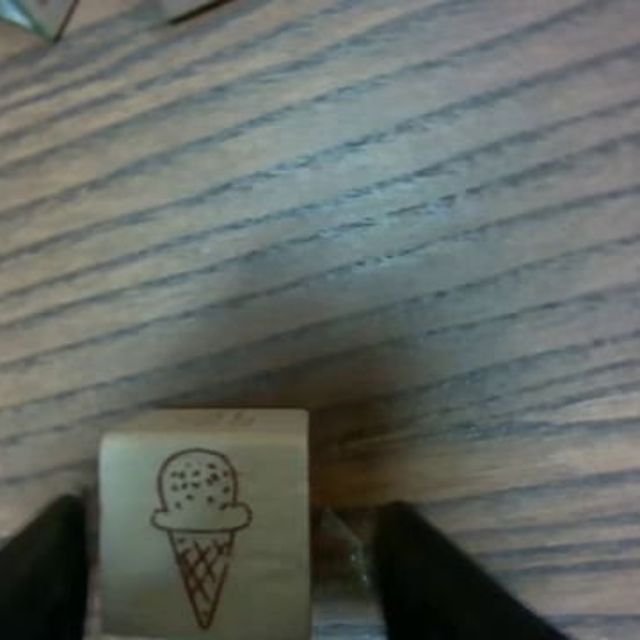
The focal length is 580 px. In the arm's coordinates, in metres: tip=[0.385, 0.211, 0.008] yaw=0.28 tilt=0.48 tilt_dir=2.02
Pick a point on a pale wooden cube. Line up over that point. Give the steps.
Pale wooden cube: at (203, 468)
Going straight down, the gripper lands at: (245, 529)
Offset right in the picture ≈ -0.004 m
Offset up in the picture ≈ 0.014 m
Picture right, in the arm's axes = (cos(yaw), sin(yaw)) = (cos(0.28), sin(0.28)) = (0.961, 0.276)
Picture up, in the arm's axes = (-sin(yaw), cos(yaw)) = (-0.276, 0.961)
Move = offset right × picture right + offset up × picture up = -0.004 × (0.961, 0.276) + 0.014 × (-0.276, 0.961) = (-0.008, 0.012) m
New position = tip + move = (0.385, 0.211) + (-0.008, 0.012) = (0.377, 0.223) m
Distance to move = √((-0.008)² + 0.012²) = 0.014 m
Lined up to begin with (within 0.02 m)? 0.014 < 0.02, so yes
